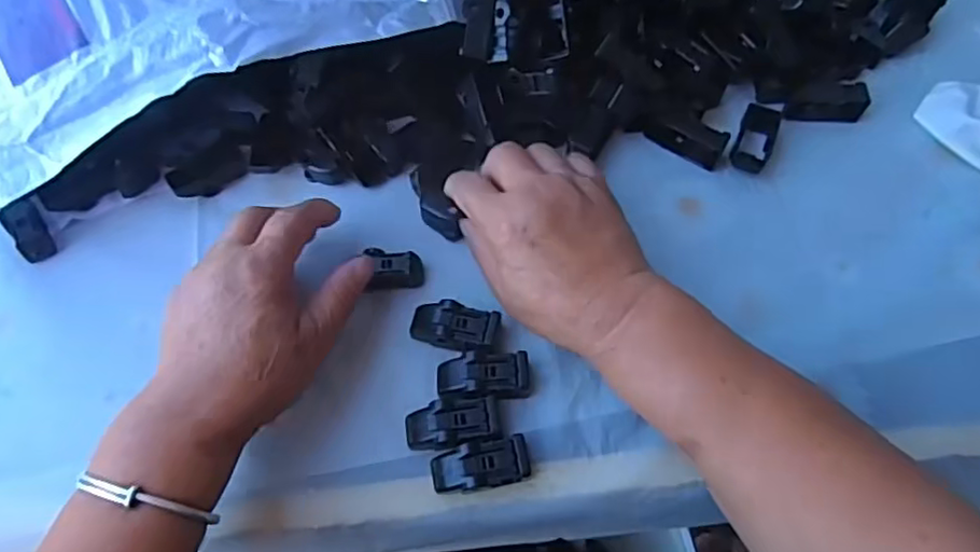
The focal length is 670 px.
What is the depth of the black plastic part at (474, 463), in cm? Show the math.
Opposite edges: (431, 473), (528, 456)
Real size ≈ 5.0 cm
Size in the image = √((528 − 431)² + (473 − 456)²) = 98 px
Distance from the camera = focal length × real size / size in the image = 670 × 5.0 / 98 = 34.2 cm
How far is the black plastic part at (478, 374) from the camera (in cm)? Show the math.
Opposite edges: (437, 374), (530, 374)
Real size ≈ 5.0 cm
Size in the image = 530 − 437 = 93 px
Distance from the camera = focal length × real size / size in the image = 670 × 5.0 / 93 = 36.0 cm
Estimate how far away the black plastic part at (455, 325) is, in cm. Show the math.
Opposite edges: (413, 315), (495, 337)
Real size ≈ 4.7 cm
Size in the image = √((495 − 413)² + (337 − 315)²) = 85 px
Distance from the camera = focal length × real size / size in the image = 670 × 4.7 / 85 = 37.0 cm
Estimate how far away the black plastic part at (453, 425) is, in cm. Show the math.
Opposite edges: (405, 431), (498, 414)
Real size ≈ 4.9 cm
Size in the image = √((498 − 405)² + (431 − 414)²) = 95 px
Distance from the camera = focal length × real size / size in the image = 670 × 4.9 / 95 = 34.6 cm
